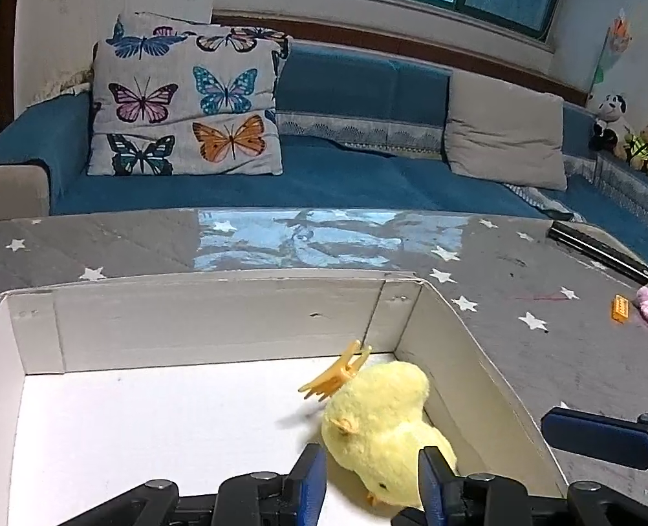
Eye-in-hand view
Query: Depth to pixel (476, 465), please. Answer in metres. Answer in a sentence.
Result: The picture puts pixel (476, 465) at a depth of 0.25 metres.
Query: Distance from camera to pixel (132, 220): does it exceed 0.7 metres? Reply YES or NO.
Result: NO
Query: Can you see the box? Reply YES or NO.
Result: YES
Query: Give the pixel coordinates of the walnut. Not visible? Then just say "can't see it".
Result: can't see it
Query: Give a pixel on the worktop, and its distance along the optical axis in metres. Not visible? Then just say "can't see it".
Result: (176, 248), 0.44 metres
